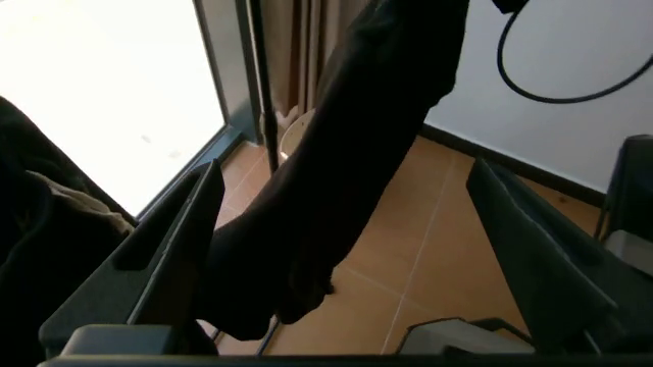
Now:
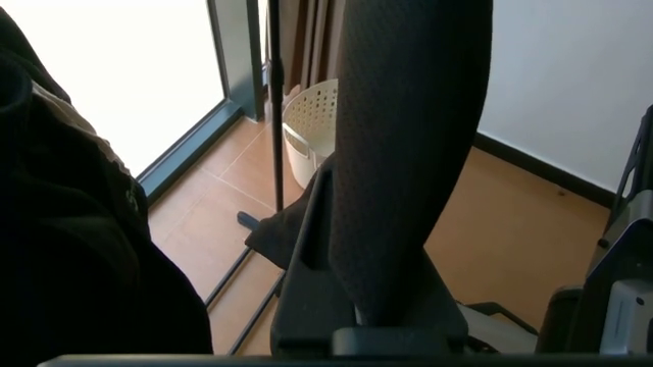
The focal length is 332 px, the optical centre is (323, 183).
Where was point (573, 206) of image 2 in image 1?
[575, 212]
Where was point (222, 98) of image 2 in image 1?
[223, 125]
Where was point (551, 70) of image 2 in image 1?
[542, 83]
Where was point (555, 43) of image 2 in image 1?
[544, 57]
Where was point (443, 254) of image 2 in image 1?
[446, 268]
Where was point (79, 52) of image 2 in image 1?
[84, 97]
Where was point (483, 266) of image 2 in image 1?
[486, 278]
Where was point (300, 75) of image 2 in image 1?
[297, 98]
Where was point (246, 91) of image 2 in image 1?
[245, 116]
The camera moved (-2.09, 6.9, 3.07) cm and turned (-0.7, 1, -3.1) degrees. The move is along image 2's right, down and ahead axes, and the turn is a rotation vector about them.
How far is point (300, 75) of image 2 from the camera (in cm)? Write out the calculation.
Match in image 1: (297, 98)
Lens distortion: small
Corrected for the turn = (297, 98) rotated by (0.7, -1, 3.1) degrees = (296, 92)
Disparity in y = 92 - 75 = 17 px
Pixels from centre = 92 - 183 = -91 px
Depth = (focal length × move down - pixels from centre × move ahead) / disparity = (332 × 6.9 - (-91) × 3.07) / 17 = (2290.8 - (-279.37)) / 17 = 2570.17 / 17 = 151.2 cm
